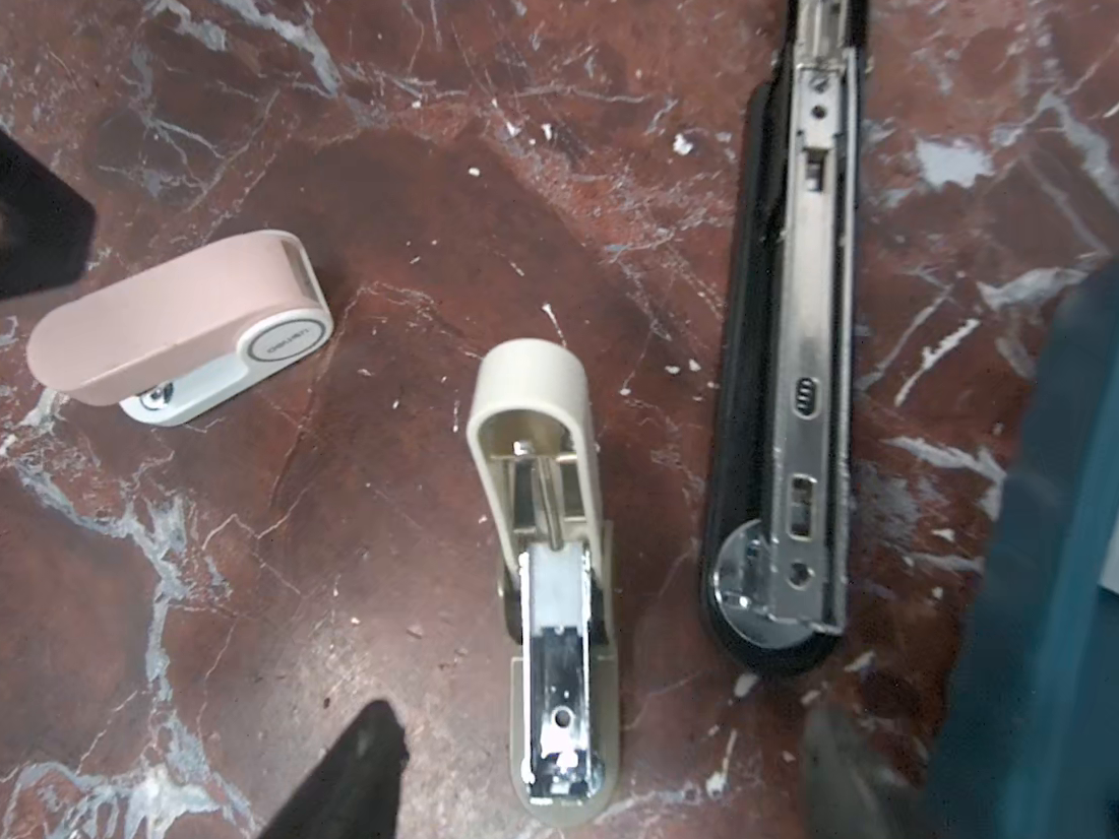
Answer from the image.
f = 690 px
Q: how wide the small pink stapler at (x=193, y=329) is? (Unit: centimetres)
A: 4.2cm
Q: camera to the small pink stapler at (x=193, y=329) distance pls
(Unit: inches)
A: 6.9in
